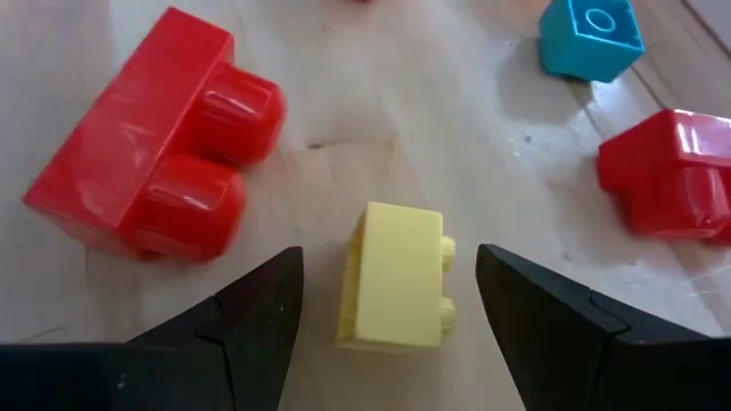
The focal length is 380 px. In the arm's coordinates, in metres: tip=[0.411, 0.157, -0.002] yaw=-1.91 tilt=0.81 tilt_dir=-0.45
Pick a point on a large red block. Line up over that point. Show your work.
Large red block: pixel (151, 154)
Where the gripper would land: (399, 266)
Gap right in the image ≈ -0.063 m
Gap up in the image ≈ 0.017 m
Image right, in the arm's axes = (cos(yaw), sin(yaw)) = (cos(-1.91), sin(-1.91)) = (-0.333, -0.943)
Image up, in the arm's axes = (-sin(yaw), cos(yaw)) = (0.943, -0.333)
Move = gap right * image right + gap up * image up = -0.063 * (-0.333, -0.943) + 0.017 * (0.943, -0.333) = (0.037, 0.054) m
Target = tip + move = (0.411, 0.157) + (0.037, 0.054) = (0.448, 0.211) m
Distance to move = sqrt(0.037^2 + 0.054^2) = 0.065 m
Lined up before moving (within 0.02 m)? 0.065 >= 0.02, so no
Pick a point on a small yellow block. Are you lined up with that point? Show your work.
Small yellow block: pixel (395, 275)
Where the gripper would land: (399, 266)
Gap right in the image ≈ -0.005 m
Gap up in the image ≈ -0.009 m
Image right, in the arm's axes = (cos(yaw), sin(yaw)) = (cos(-1.91), sin(-1.91)) = (-0.333, -0.943)
Image up, in the arm's axes = (-sin(yaw), cos(yaw)) = (0.943, -0.333)
Move = gap right * image right + gap up * image up = -0.005 * (-0.333, -0.943) + (-0.009) * (0.943, -0.333) = (-0.007, 0.008) m
Target = tip + move = (0.411, 0.157) + (-0.007, 0.008) = (0.404, 0.165) m
Distance to move = sqrt((-0.007)^2 + 0.008^2) = 0.011 m
Lined up (within 0.02 m)? 0.011 < 0.02, so yes
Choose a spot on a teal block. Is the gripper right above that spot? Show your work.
Teal block: pixel (591, 35)
Where the gripper would land: (399, 266)
Gap right in the image ≈ 0.084 m
Gap up in the image ≈ 0.100 m
Image right, in the arm's axes = (cos(yaw), sin(yaw)) = (cos(-1.91), sin(-1.91)) = (-0.333, -0.943)
Image up, in the arm's axes = (-sin(yaw), cos(yaw)) = (0.943, -0.333)
Move = gap right * image right + gap up * image up = 0.084 * (-0.333, -0.943) + 0.100 * (0.943, -0.333) = (0.066, -0.113) m
Target = tip + move = (0.411, 0.157) + (0.066, -0.113) = (0.477, 0.044) m
Distance to move = sqrt(0.066^2 + (-0.113)^2) = 0.131 m
Lined up (within 0.02 m)? 0.131 >= 0.02, so no
